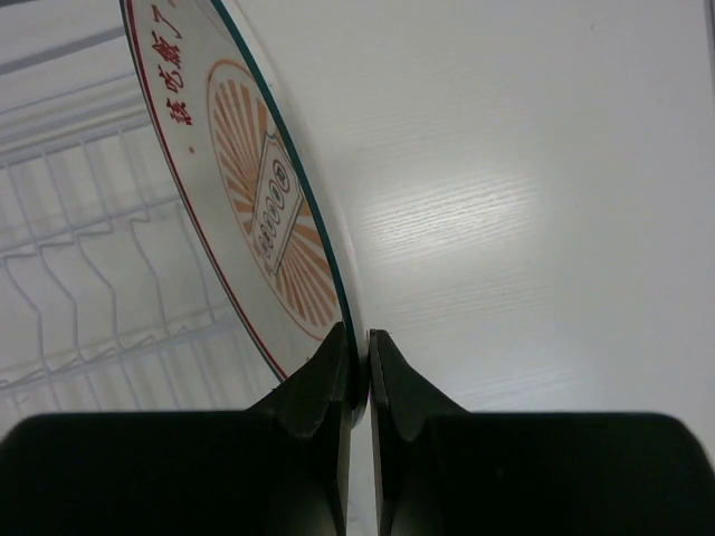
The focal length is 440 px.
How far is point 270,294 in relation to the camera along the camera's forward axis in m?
0.222

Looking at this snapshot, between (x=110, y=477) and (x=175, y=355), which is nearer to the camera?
(x=110, y=477)

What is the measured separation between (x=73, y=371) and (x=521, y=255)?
1.286ft

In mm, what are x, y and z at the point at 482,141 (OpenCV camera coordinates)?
(96, -109, 362)

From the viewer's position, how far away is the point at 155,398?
14.69 inches

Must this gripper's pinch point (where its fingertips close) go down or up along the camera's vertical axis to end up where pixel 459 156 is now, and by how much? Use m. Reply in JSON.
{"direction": "up", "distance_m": 0.118}

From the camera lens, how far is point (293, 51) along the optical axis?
1.134ft

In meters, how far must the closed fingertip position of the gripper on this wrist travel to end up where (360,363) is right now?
0.023

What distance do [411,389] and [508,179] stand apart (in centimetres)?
31.4

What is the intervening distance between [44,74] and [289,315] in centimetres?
30.4

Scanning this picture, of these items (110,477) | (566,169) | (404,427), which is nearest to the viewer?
(110,477)

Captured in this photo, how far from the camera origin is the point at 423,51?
352 mm

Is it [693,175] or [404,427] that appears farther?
[693,175]

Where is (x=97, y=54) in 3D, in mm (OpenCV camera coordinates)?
(-209, -171, 339)

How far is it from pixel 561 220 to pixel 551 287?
58 mm

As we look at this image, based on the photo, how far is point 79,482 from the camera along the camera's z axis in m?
0.031

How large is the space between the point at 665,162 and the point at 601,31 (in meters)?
0.122

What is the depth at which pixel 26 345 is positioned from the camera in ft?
1.188

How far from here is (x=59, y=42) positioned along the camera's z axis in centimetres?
33.6

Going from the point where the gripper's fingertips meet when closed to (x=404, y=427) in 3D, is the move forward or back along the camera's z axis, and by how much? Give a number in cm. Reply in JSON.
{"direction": "back", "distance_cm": 8.1}

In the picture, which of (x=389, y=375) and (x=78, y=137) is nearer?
(x=389, y=375)

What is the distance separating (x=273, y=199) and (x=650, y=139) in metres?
0.351

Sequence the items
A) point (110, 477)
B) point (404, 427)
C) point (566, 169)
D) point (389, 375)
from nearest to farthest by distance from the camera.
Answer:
1. point (110, 477)
2. point (404, 427)
3. point (389, 375)
4. point (566, 169)

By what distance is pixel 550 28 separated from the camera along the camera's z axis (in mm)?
355

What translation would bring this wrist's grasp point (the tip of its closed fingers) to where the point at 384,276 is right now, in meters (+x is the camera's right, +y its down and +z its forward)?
(0.019, -0.019, 0.222)

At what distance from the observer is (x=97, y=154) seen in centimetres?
34.8

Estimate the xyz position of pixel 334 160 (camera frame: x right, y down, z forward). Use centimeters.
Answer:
(-2.5, -9.2, 35.8)
